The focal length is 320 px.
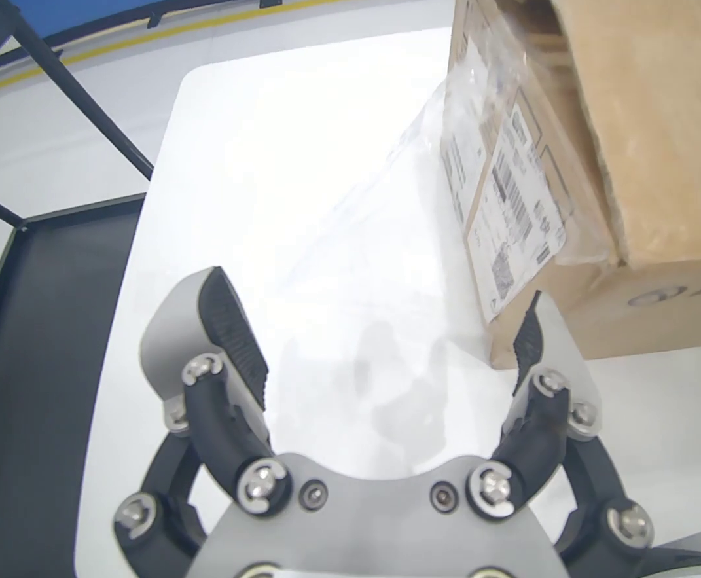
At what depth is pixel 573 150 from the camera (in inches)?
3.97

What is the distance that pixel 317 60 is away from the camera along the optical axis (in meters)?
0.408

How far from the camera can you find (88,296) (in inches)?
22.69

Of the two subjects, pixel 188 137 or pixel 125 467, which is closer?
pixel 125 467

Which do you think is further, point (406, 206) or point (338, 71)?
point (338, 71)

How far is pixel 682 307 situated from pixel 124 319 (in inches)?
15.21

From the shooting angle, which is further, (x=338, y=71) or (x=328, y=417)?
(x=338, y=71)

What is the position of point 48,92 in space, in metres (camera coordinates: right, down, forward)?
(-1.652, -1.063, 1.656)

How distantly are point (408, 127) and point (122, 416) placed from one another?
378mm

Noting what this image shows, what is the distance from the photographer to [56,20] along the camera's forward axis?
1767 mm

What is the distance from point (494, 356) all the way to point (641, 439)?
4.36 inches

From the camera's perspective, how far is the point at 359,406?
229 mm

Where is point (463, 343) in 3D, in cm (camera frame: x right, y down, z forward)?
(8.6, 4.2, 23.5)

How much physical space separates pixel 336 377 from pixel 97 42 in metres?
2.774

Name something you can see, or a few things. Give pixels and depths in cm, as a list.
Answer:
- white printed shipping label (505,205): 16.2 cm

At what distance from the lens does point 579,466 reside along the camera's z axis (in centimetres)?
7.1

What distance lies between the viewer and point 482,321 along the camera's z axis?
23.1 cm

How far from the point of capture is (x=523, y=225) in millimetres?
142
